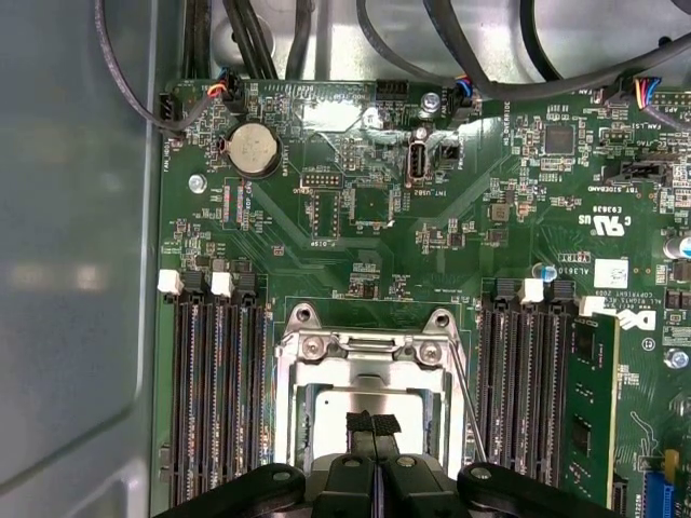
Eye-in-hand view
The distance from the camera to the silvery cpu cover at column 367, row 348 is 16.8 cm.
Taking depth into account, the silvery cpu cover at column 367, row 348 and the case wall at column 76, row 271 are 10.4 cm apart.
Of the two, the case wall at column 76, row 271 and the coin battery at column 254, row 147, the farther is the coin battery.
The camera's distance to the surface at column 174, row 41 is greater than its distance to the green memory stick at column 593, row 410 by 3.8 cm.
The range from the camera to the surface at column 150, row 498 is 17.9 cm.
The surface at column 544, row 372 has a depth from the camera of 16.6 cm.
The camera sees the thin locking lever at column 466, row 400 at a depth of 16.9 cm.
